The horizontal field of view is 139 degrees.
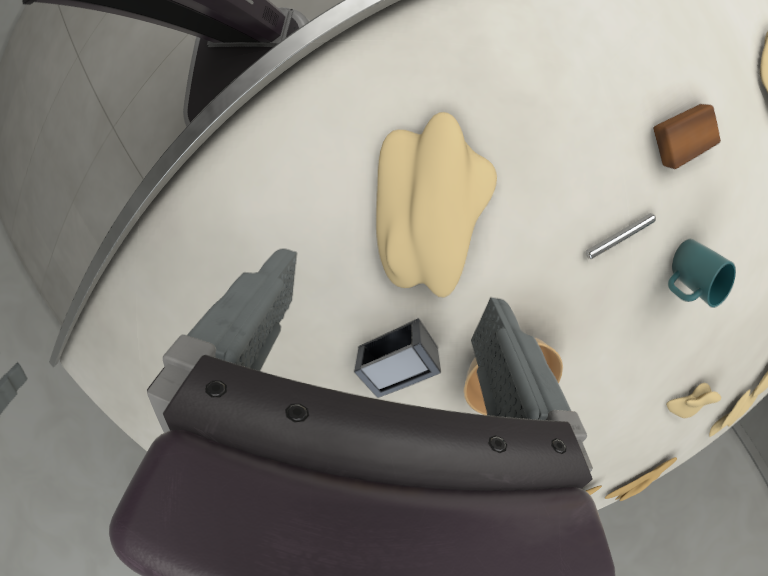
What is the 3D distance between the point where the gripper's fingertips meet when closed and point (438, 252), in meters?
0.20

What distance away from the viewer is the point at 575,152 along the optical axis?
306mm

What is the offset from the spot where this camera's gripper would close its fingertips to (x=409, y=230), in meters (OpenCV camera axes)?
(0.025, -0.067, 0.183)

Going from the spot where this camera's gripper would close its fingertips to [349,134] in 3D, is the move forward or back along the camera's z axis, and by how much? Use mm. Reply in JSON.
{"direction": "forward", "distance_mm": 164}

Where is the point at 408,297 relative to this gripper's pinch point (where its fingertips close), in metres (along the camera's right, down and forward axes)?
(0.029, 0.007, 0.257)

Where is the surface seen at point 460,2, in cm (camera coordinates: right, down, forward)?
(8.3, -30.8, 23.6)

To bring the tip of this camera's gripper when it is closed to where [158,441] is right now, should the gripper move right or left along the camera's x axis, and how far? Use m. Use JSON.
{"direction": "left", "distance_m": 0.043}

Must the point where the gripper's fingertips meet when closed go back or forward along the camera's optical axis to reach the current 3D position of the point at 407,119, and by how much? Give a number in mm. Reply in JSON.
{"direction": "forward", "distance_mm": 153}

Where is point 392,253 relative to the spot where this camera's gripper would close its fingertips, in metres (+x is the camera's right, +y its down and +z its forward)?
(0.007, -0.044, 0.196)

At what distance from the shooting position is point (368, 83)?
289 mm

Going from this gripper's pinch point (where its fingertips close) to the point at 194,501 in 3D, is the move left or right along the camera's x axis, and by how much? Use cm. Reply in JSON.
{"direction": "left", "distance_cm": 3.2}

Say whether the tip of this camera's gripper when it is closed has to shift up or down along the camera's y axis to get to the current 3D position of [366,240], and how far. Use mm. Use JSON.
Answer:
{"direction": "up", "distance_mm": 62}

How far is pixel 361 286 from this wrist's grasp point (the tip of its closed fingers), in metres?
0.26

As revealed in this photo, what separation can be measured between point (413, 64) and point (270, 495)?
36.2 centimetres

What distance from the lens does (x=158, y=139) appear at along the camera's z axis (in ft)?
3.36

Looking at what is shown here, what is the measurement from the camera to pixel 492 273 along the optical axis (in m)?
0.39

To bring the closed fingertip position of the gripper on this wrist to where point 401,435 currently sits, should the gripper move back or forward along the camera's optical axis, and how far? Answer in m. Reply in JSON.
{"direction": "back", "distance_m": 0.095}

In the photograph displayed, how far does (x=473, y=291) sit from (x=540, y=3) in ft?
1.24

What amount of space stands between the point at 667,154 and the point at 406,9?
1.210 feet

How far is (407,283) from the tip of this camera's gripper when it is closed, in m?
0.22
